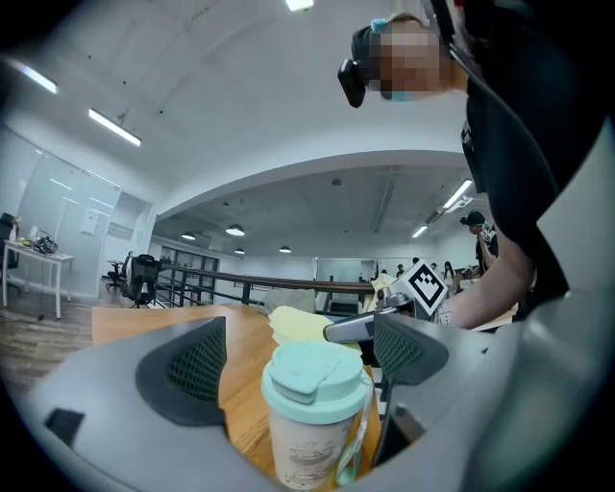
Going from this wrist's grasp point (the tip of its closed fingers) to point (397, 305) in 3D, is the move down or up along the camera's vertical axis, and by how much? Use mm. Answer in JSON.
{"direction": "down", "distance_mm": 31}

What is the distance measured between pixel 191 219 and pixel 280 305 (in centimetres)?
654.1

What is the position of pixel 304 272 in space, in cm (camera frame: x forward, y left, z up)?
(572.9, 5.0, -104.0)

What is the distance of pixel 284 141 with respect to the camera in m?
1.567

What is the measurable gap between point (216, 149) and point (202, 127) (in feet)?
2.457

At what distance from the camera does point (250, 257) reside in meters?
6.503

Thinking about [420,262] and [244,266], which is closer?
[420,262]

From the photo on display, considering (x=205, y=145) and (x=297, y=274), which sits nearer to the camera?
(x=205, y=145)

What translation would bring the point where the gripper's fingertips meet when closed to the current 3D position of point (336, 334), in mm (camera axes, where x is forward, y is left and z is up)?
(75, -37, -72)

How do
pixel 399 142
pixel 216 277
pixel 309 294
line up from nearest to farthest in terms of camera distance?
pixel 309 294 < pixel 399 142 < pixel 216 277

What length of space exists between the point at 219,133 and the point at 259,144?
5.135 ft

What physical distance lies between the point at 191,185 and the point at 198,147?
1.263m

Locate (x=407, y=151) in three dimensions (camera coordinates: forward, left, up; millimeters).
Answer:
(1046, -958, 891)

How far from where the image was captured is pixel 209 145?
94.69 inches

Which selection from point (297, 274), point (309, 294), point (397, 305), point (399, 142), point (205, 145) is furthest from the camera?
point (297, 274)

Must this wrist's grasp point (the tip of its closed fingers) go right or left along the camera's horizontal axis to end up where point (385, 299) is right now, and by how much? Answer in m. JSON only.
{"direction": "right", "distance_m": 0.126}

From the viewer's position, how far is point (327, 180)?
3382 millimetres

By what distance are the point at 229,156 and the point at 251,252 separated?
5019 mm

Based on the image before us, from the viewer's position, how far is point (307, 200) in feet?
13.890

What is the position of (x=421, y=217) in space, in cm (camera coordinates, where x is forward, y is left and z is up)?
(431.2, -412.1, 102.6)

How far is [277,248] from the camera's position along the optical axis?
20.707 feet

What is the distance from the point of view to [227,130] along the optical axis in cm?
222.4

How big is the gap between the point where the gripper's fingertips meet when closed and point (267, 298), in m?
0.892

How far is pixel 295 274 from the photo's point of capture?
18.980 feet

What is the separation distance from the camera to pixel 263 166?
5.124 feet

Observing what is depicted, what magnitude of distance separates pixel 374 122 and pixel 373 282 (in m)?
1.667

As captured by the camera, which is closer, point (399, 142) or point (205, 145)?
point (399, 142)
